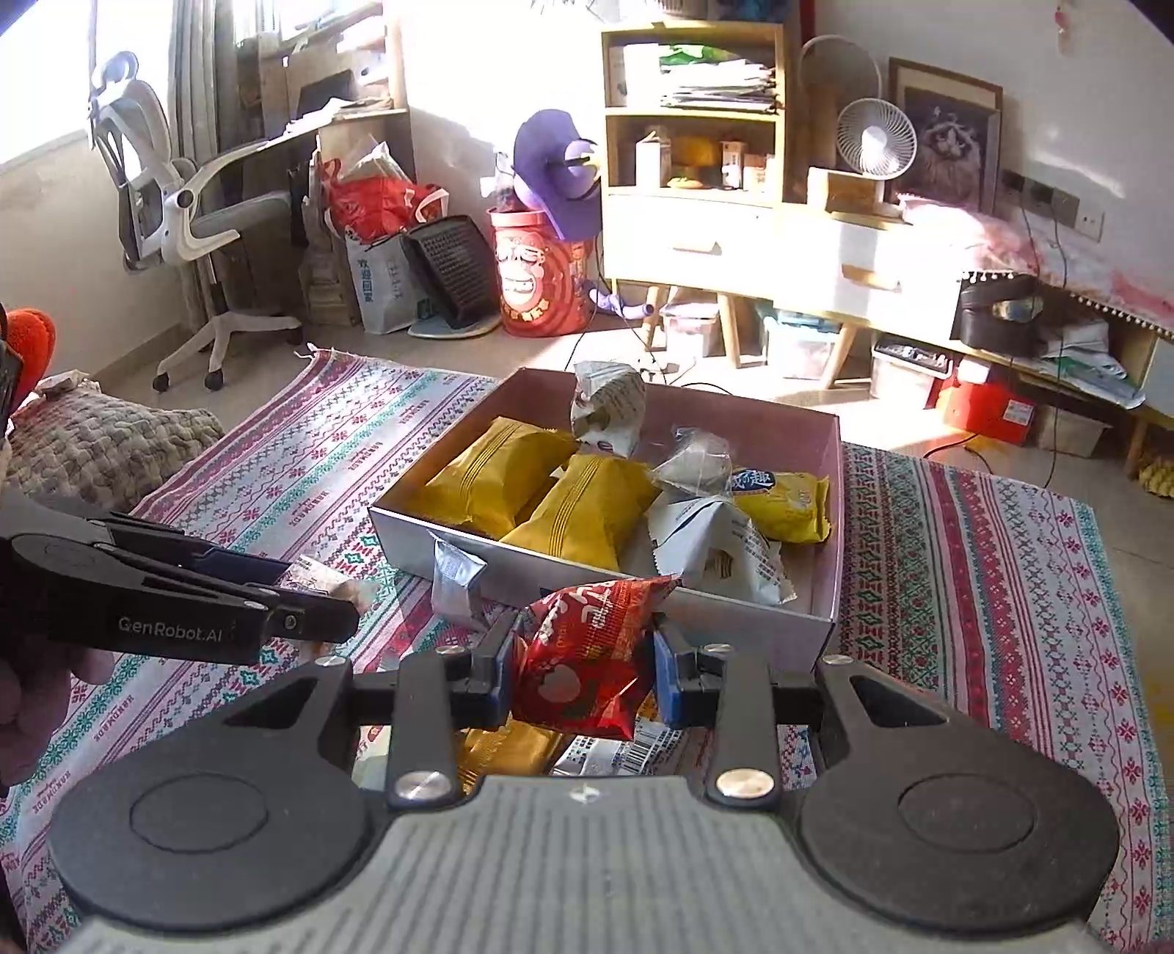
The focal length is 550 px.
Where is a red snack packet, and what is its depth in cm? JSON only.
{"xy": [588, 661], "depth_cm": 12.0}
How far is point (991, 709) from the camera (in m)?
0.21
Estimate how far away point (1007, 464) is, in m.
0.89
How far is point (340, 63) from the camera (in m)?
1.39
